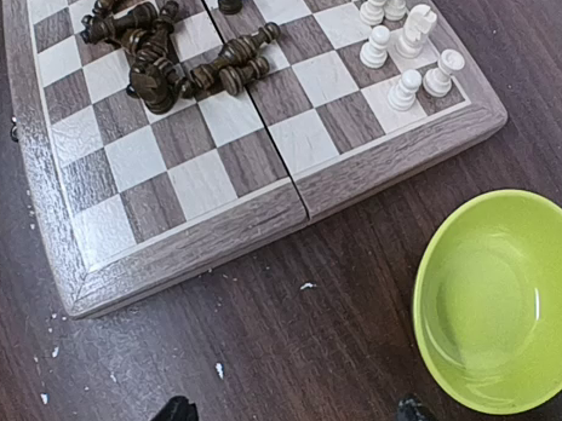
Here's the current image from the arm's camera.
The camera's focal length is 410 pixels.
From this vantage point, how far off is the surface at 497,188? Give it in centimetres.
24.1 cm.
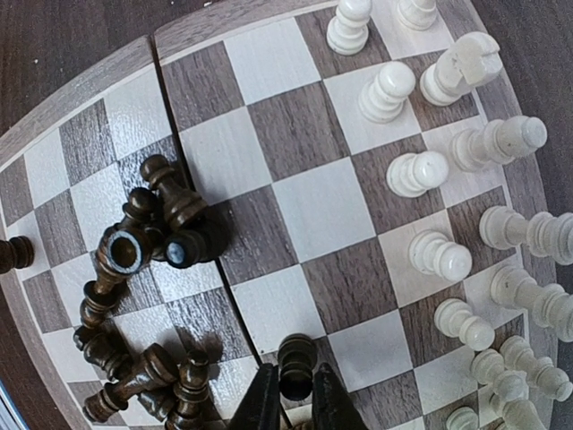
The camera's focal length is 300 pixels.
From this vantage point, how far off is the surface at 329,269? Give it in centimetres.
10.9 cm.
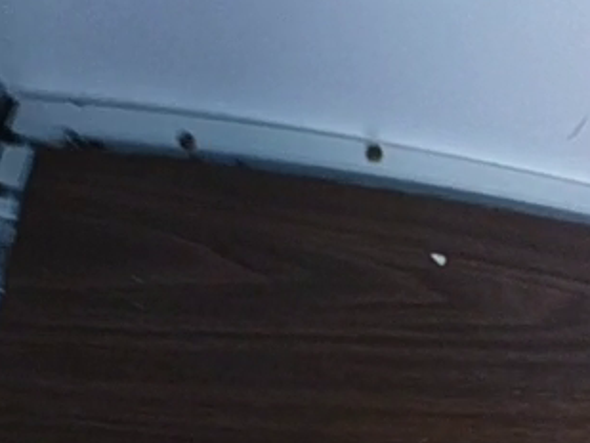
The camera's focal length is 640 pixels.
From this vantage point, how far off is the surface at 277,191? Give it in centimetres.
29.5 cm.
